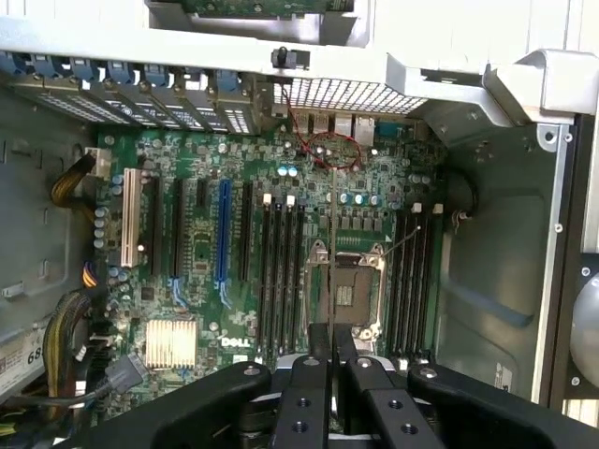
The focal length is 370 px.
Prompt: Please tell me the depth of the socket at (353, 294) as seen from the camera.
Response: Along the camera's viewing axis, the socket at (353, 294) is 350 millimetres out.

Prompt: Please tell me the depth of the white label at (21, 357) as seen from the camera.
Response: Along the camera's viewing axis, the white label at (21, 357) is 255 millimetres out.

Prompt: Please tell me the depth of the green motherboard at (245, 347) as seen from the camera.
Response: Along the camera's viewing axis, the green motherboard at (245, 347) is 344 millimetres out.

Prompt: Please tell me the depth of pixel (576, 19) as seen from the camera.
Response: Along the camera's viewing axis, pixel (576, 19) is 368 millimetres out.

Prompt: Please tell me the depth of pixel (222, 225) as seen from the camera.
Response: Along the camera's viewing axis, pixel (222, 225) is 333 millimetres out.

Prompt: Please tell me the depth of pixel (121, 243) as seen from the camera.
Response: Along the camera's viewing axis, pixel (121, 243) is 335 millimetres out.

